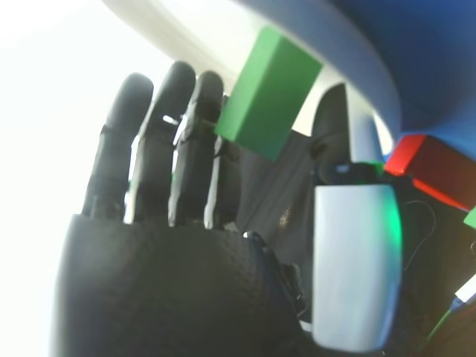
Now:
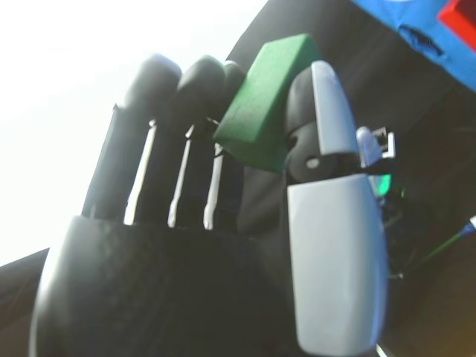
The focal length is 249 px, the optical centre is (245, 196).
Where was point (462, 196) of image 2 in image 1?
[444, 274]
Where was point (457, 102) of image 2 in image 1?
[408, 184]
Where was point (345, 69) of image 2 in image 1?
[299, 169]
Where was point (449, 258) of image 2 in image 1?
[454, 344]
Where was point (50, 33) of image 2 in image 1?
out of view
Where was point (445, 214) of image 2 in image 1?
[434, 296]
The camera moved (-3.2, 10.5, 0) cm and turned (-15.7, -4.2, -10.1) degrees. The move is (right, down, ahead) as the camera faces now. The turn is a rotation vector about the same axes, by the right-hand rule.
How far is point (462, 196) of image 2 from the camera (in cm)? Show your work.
Same point in image 1: (444, 274)
Lens distortion: too large to triangulate
Depth by eye ≈ 54.6 cm
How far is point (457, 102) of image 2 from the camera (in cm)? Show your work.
Same point in image 1: (408, 184)
Lens distortion: too large to triangulate
Depth by eye ≈ 55.2 cm
